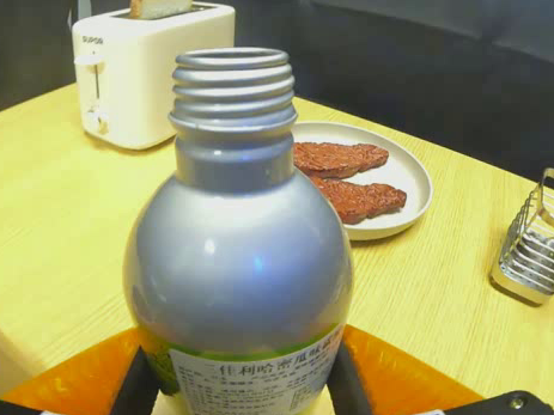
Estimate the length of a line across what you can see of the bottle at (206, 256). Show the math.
True size ≈ 5.6 cm
Edges: (126, 256), (349, 256)
Size in the image = 349 - 126 = 223 px
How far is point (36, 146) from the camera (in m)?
0.475
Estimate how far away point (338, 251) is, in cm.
9.3
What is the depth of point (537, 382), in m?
0.187
